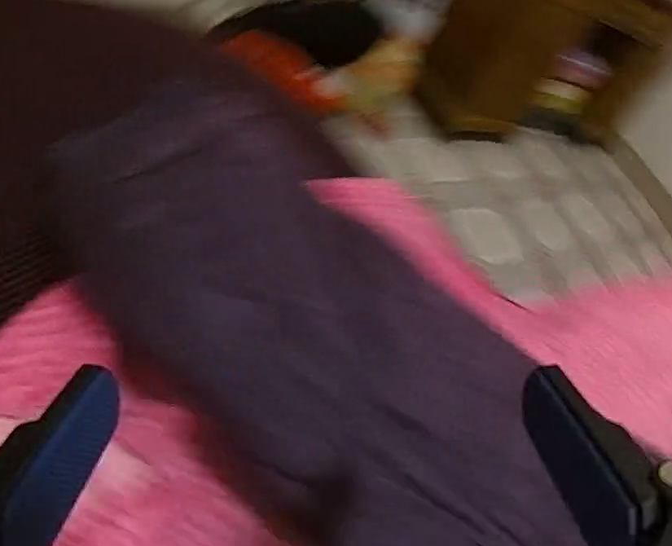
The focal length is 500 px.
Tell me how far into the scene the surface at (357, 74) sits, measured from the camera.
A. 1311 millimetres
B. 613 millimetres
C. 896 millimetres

A

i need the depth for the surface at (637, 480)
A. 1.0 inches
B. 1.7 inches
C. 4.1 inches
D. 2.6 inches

D

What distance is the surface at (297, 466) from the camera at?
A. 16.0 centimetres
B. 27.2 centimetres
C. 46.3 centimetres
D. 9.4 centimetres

A

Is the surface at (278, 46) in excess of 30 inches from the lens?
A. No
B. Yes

B

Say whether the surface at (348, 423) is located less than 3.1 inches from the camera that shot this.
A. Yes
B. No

B

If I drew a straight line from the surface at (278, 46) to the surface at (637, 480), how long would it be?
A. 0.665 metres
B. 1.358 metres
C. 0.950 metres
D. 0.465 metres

B

